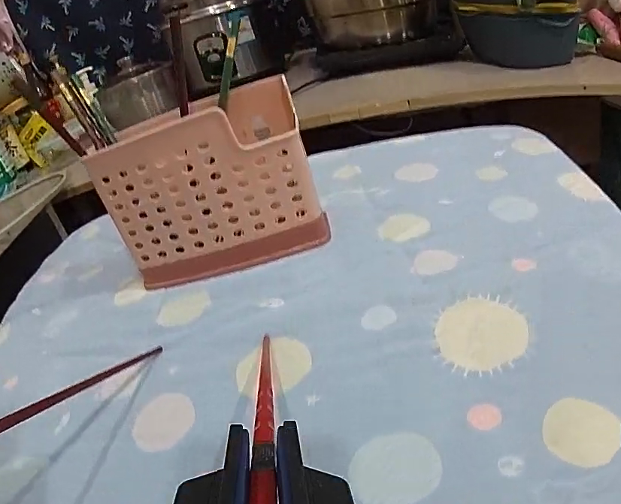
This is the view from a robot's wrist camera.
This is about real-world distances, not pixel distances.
distance point (399,231) and point (465,47)
Just about 0.652 m.
Determine whether point (427,500) is positioned at a distance of less than 0.3 m from the camera. Write 1 for yes and 0 for no.
1
What's the camera depth reading for point (12,188)?
About 0.848 m from the camera.
Which of point (162,255) and point (498,461) is the camera farther from?
That would be point (162,255).
From the camera, how far is point (343,95)?
0.719 m.
